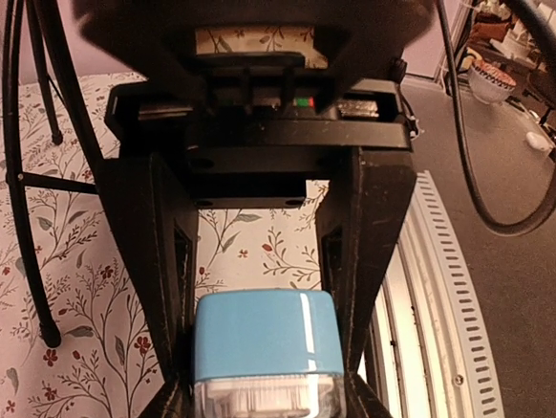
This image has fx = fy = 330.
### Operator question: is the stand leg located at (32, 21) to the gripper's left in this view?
Yes

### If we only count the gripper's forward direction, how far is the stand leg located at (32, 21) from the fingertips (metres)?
0.19 metres or so.

